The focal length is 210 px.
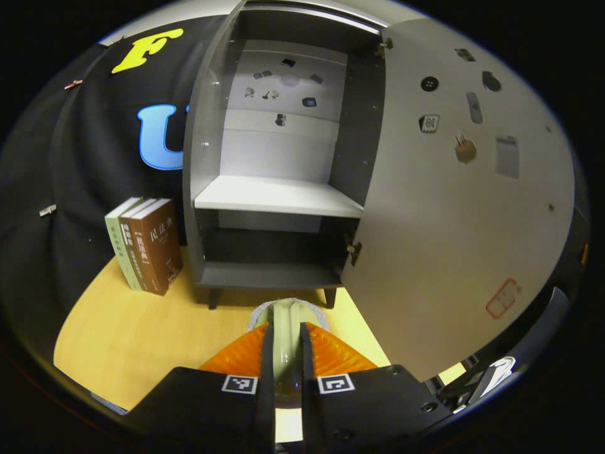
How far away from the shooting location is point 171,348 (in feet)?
0.963

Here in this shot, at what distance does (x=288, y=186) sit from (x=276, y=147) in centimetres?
17.3

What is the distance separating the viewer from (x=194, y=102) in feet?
0.778

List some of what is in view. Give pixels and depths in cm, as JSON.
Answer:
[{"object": "cabinet door", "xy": [450, 220], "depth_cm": 20.6}, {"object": "wooden table", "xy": [147, 333], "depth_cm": 30.2}, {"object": "grey cabinet", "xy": [273, 195], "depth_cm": 41.4}]

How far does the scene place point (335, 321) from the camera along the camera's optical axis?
48.2cm

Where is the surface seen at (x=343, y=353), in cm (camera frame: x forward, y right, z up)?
(8.9, 2.5, -7.8)

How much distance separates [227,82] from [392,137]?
45.5 cm

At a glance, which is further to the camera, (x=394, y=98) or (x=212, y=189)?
(x=212, y=189)

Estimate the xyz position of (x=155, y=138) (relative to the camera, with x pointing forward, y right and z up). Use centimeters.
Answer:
(53.1, -53.5, 38.2)

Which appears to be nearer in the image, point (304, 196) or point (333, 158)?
point (304, 196)

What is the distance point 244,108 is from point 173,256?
55.9 cm

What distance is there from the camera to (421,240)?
0.835 feet

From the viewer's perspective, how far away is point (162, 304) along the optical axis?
40.3 cm

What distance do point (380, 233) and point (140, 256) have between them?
21.94 inches

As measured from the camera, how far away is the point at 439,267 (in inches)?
8.55

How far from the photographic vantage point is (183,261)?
1.960 feet

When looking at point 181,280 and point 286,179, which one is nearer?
point 181,280

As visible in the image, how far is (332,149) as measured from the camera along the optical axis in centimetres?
60.7
